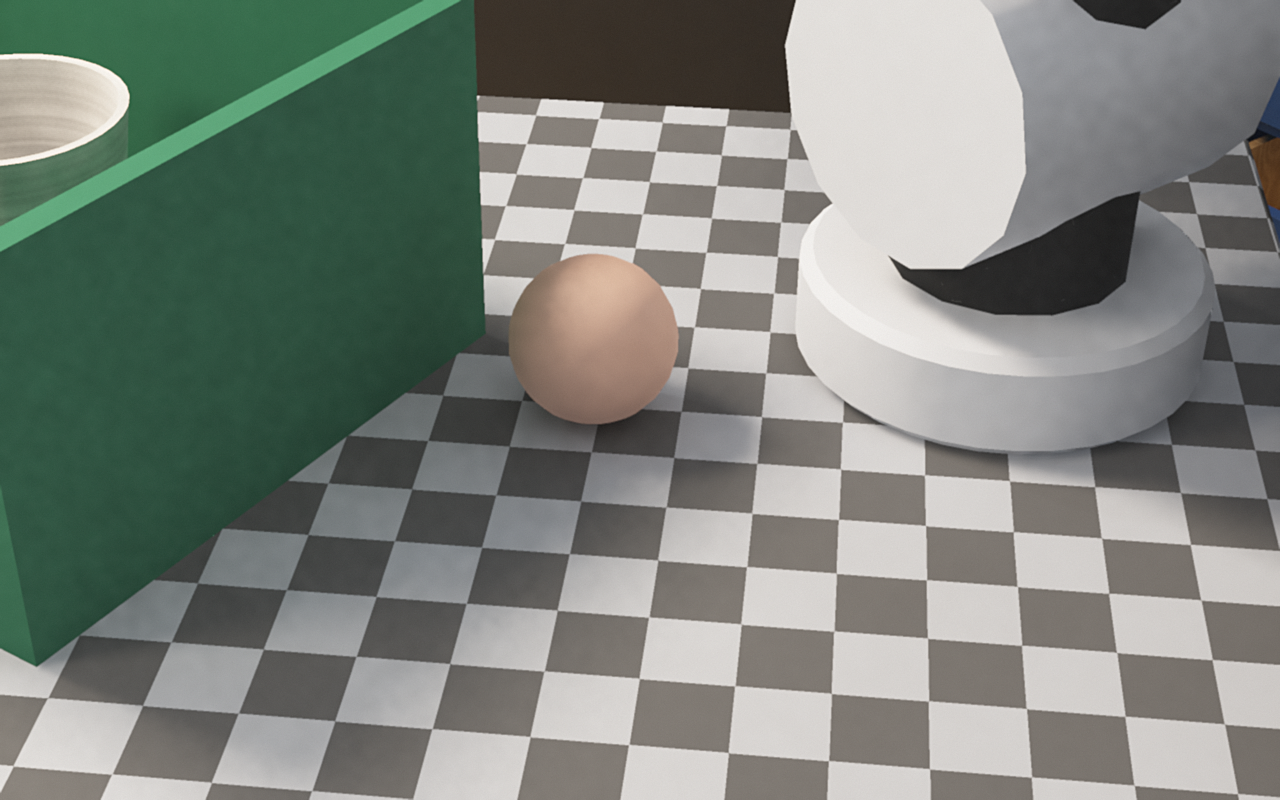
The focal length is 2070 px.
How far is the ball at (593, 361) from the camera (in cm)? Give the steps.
Physical size ~ 5.1 cm
Endpoints: (593, 254), (593, 423)
Apparent size = 423 - 254 = 169 px
Depth = focal length * physical size / apparent size = 2070 * 5.1 / 169 = 62.5 cm
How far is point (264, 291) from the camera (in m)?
0.580
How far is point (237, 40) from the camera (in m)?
0.674
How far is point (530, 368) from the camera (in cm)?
62.0
